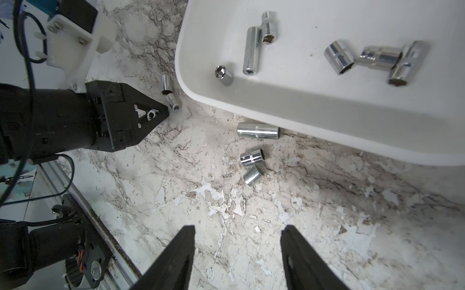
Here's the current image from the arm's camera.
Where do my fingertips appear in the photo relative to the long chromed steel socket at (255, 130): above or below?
below
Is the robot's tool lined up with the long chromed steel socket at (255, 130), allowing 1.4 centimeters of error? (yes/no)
no
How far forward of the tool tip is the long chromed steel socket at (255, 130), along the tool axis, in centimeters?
10.7
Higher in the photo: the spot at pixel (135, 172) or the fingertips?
the spot at pixel (135, 172)
